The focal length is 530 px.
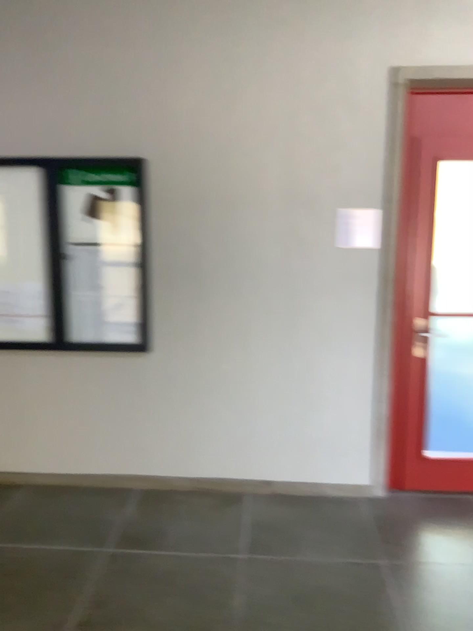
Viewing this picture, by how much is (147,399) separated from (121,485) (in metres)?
0.57

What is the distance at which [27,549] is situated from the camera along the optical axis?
2.66m

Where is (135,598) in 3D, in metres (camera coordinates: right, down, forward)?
(-0.43, 1.26, 2.31)

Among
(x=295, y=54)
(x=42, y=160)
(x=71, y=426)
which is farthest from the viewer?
(x=71, y=426)

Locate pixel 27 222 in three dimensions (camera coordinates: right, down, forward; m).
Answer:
(-1.24, -0.52, 3.16)

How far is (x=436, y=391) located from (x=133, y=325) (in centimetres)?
186

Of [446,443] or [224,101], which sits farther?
[446,443]

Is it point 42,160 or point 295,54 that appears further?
point 42,160

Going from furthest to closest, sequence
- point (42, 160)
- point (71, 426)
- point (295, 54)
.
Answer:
1. point (71, 426)
2. point (42, 160)
3. point (295, 54)

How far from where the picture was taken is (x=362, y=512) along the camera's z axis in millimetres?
3021

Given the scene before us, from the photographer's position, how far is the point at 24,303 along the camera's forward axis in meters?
3.23

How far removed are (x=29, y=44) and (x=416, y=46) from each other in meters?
2.16

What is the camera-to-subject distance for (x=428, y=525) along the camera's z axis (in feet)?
9.53

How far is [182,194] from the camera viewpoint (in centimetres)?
308

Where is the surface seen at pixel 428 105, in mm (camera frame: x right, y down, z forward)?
(1083, -1135, 2977)

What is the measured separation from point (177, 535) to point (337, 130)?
2350mm

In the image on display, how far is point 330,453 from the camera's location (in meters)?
3.23

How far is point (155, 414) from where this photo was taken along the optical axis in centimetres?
328

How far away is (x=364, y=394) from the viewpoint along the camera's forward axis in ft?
10.4

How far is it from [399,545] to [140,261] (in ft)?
6.84

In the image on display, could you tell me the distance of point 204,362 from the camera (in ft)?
10.5

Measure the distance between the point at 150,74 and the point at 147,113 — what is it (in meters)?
0.21
